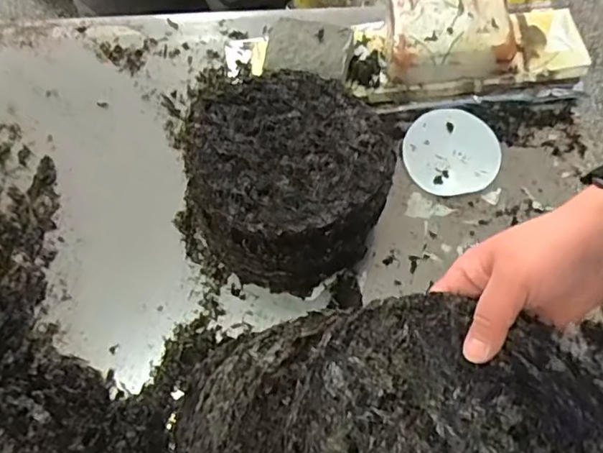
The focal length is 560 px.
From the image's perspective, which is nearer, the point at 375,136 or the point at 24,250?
the point at 375,136

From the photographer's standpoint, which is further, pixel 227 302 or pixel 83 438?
pixel 227 302

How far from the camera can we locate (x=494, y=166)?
696 mm

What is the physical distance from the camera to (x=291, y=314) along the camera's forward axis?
638 millimetres

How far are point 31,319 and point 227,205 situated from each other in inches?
11.34

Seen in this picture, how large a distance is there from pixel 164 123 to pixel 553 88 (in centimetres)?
49.8

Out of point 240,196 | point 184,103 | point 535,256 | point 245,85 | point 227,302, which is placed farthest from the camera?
point 184,103

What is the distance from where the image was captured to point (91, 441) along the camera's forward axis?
1.857 ft

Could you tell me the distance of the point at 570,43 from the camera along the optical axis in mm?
704

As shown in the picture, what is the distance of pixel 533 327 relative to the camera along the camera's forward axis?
37.0 centimetres

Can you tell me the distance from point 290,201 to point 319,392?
218mm

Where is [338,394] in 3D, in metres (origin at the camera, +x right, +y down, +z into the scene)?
(0.023, 0.106, 0.356)

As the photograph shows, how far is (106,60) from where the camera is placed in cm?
76.0

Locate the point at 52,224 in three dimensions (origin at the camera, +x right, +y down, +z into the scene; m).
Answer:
(-0.301, -0.002, 0.680)

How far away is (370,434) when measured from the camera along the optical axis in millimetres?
348

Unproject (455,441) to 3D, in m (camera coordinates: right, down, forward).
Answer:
(0.094, 0.131, 0.346)

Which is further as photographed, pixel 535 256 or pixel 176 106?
pixel 176 106

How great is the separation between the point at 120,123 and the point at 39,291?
0.233 m

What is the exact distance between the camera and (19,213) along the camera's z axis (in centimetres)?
68.5

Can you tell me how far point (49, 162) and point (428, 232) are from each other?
474 millimetres

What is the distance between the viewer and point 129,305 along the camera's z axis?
64.7 cm

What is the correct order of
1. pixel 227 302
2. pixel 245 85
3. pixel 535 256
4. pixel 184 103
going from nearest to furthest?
1. pixel 535 256
2. pixel 245 85
3. pixel 227 302
4. pixel 184 103

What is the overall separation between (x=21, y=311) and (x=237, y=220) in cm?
30.0
